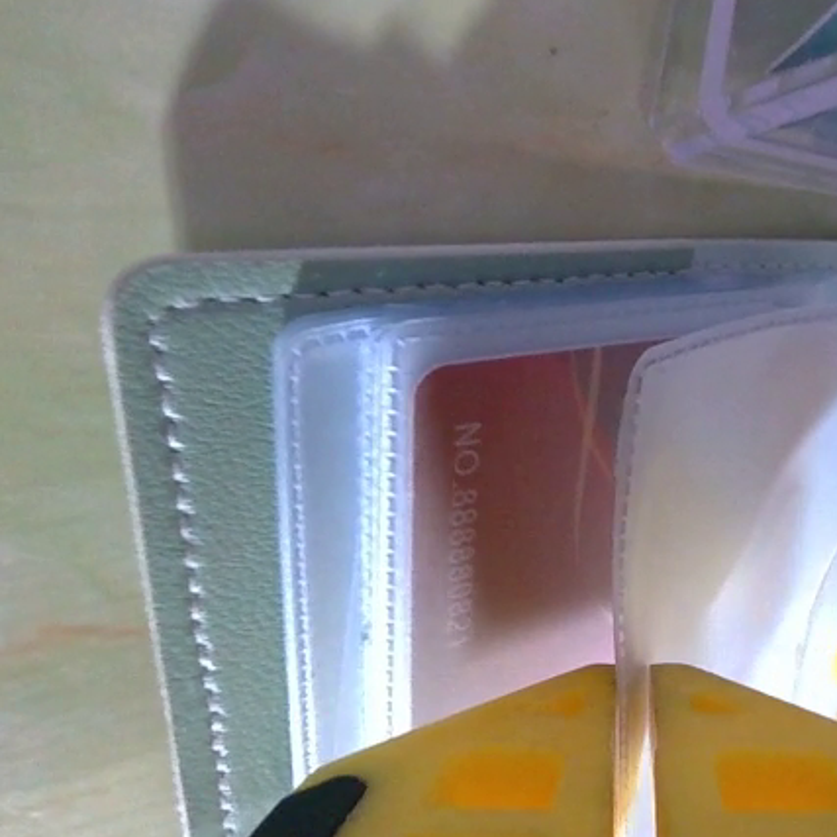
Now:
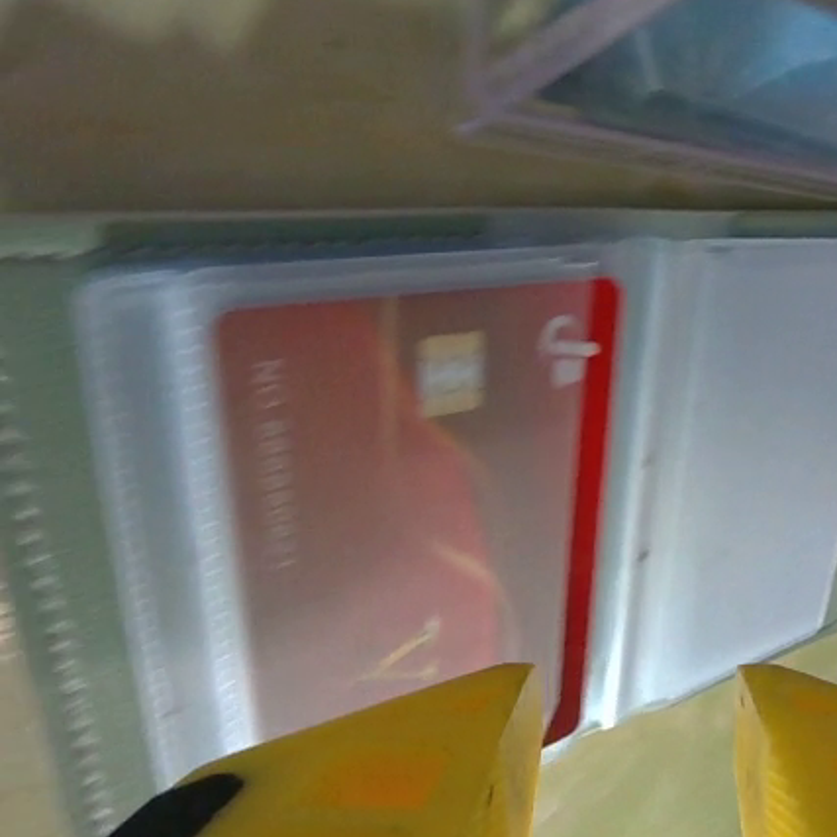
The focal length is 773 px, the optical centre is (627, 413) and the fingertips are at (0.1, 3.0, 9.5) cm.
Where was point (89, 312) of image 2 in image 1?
[288, 366]
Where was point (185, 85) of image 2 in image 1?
[396, 99]
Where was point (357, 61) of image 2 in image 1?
[578, 73]
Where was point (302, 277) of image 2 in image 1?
[515, 326]
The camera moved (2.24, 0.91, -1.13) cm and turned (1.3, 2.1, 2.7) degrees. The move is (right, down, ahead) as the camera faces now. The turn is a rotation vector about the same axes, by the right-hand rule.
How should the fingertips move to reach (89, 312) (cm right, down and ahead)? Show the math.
Match in image 1: (288, 366)
Lens distortion: small
With the camera's turn undone = (288, 366) rotated by (-1.3, -2.1, -2.7) degrees = (253, 400)
Shift in x = 253 − 89 = 164 px
Pixels from centre = 253 − 627 = -374 px
Depth = (focal length × move right − pixels from centre × move ahead) / shift = (773 × 2.24 − (-374) × (-1.13)) / 164 = (1731.52 − 422.62) / 164 = 1308.9 / 164 = 8.0 cm
Right of the camera = (x − centre x) × depth / focal length = (89 − 627) × 8.0 / 773 = -5.6 cm
Down from the camera = (y − centre y) × depth / focal length = (312 − 413) × 8.0 / 773 = -1.0 cm
From the fingertips = (right, down, depth) − fingertips = (-5.6, -1.0, 8.0) − (0.1, 3.0, 9.5) = (-5.7, -4.0, -1.5) cm
If I closed now, would that point be between the fingertips? no
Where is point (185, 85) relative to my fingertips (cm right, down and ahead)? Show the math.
Match in image 1: (396, 99)
Lens distortion: small
With the camera's turn undone = (396, 99) rotated by (-1.3, -2.1, -2.7) degrees = (353, 127)
Shift in x = 353 − 185 = 168 px
Pixels from centre = 353 − 627 = -274 px
Depth = (focal length × move right − pixels from centre × move ahead) / shift = (773 × 2.24 − (-274) × (-1.13)) / 168 = (1731.52 − 309.62) / 168 = 1421.9 / 168 = 8.5 cm
Right of the camera = (x − centre x) × depth / focal length = (185 − 627) × 8.5 / 773 = -4.9 cm
Down from the camera = (y − centre y) × depth / focal length = (85 − 413) × 8.5 / 773 = -3.6 cm
From the fingertips = (right, down, depth) − fingertips = (-4.9, -3.6, 8.5) − (0.1, 3.0, 9.5) = (-5.0, -6.6, -1.0) cm
If I closed now, would that point be between the fingertips? no
